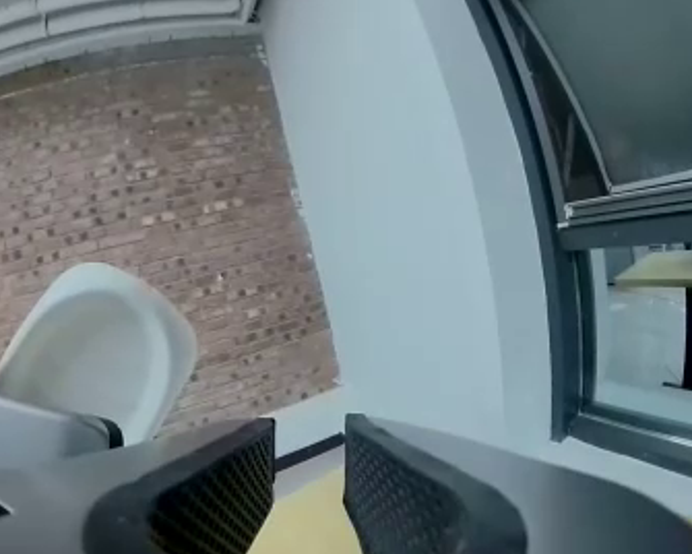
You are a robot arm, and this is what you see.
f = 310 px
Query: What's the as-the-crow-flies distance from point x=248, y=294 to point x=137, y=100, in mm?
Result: approx 1136 mm
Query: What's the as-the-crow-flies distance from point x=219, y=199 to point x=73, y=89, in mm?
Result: approx 971 mm
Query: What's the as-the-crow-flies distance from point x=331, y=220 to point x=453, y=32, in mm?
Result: approx 830 mm
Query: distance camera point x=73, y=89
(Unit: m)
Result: It's roughly 1.045 m from the lens.
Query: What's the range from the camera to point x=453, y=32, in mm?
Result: I'd say 680 mm.
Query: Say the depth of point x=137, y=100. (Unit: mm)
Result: I'd estimate 1200 mm.
